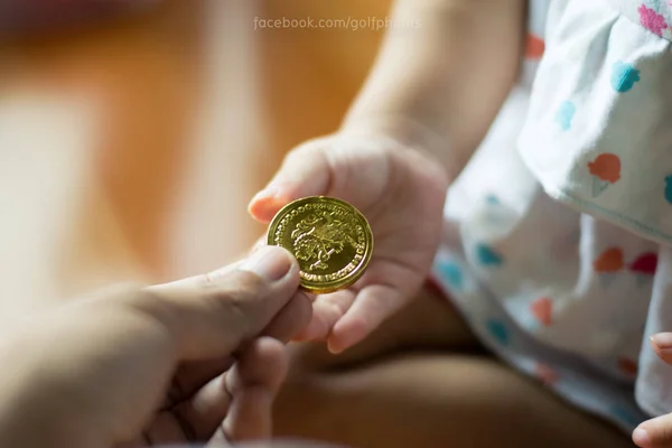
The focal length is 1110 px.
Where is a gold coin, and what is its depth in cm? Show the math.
Location: (324, 241)
Edges: (282, 207), (362, 273)
Span in pixels = √((362 − 282)² + (273 − 207)²) = 104 px
Actual span ≈ 3.7 cm
Depth = focal length × actual span / span in pixels = 1110 × 3.7 / 104 = 39.5 cm
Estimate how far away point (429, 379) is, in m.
0.471
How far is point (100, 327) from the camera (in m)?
0.320
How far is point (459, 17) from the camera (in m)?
0.471
